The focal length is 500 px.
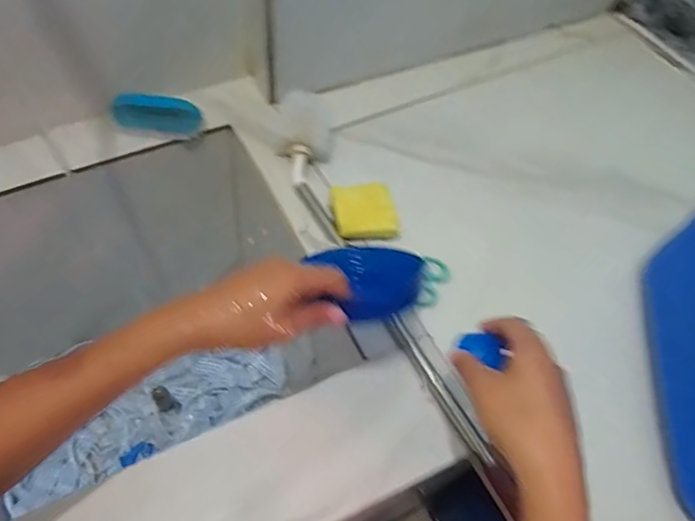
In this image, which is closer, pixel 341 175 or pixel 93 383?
pixel 93 383

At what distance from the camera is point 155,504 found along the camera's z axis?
426 millimetres

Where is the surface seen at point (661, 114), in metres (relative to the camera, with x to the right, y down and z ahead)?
(0.423, -0.194, 0.753)

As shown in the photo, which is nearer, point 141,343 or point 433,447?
point 141,343

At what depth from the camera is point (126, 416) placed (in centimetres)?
82.1

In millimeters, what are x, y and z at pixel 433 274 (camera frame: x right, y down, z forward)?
(95, 19, 585)

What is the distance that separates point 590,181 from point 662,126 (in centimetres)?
12.4

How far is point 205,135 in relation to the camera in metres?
0.710

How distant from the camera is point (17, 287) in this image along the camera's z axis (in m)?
0.709

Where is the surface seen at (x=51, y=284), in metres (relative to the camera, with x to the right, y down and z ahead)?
(-0.467, 0.038, 0.735)

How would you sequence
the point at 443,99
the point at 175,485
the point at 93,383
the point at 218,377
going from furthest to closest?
the point at 218,377 → the point at 443,99 → the point at 175,485 → the point at 93,383

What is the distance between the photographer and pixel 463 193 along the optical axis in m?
0.734

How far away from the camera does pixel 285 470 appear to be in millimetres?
453

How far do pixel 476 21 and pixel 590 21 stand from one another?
0.230 meters

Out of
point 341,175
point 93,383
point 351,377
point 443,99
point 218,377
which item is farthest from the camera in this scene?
point 218,377

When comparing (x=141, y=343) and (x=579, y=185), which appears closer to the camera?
(x=141, y=343)

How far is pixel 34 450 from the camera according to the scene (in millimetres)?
306

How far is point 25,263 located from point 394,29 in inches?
24.94

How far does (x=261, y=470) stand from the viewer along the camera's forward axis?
1.488 feet

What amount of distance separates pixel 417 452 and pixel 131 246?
554 millimetres

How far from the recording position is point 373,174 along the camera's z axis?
714 millimetres

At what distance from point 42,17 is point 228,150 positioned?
28.3 centimetres

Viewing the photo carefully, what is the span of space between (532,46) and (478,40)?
0.091 meters
